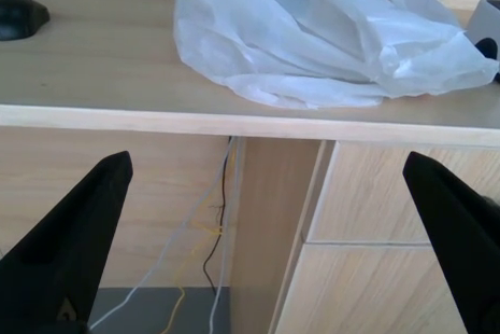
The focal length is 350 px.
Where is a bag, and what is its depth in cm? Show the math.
Pixel: (320, 41)
Endpoints: (175, 42), (470, 42)
Apparent span = 470 − 175 = 295 px
Actual span ≈ 24.3 cm
Depth = focal length × actual span / apparent span = 350 × 24.3 / 295 = 28.8 cm
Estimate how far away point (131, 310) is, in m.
1.07
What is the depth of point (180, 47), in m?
0.34
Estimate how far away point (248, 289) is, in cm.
71.5
